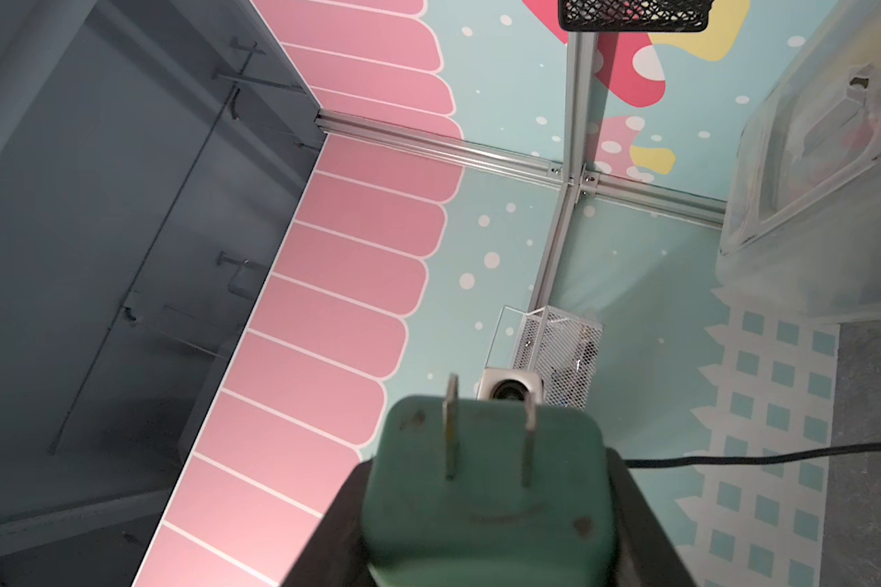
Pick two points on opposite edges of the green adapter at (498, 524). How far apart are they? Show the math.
True size ≈ 4.1 cm
Opposite edges: (365, 491), (613, 553)
Apparent size = √((613 - 365)² + (553 - 491)²) = 256 px
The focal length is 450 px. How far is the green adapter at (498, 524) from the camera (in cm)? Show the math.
Distance from the camera = focal length · true size / apparent size = 450 · 4.1 / 256 = 7.2 cm
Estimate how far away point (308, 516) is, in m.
0.739
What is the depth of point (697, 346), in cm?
73.0
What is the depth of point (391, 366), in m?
0.796
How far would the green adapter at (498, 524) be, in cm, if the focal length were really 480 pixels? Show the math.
Distance from the camera = focal length · true size / apparent size = 480 · 4.1 / 256 = 7.7 cm
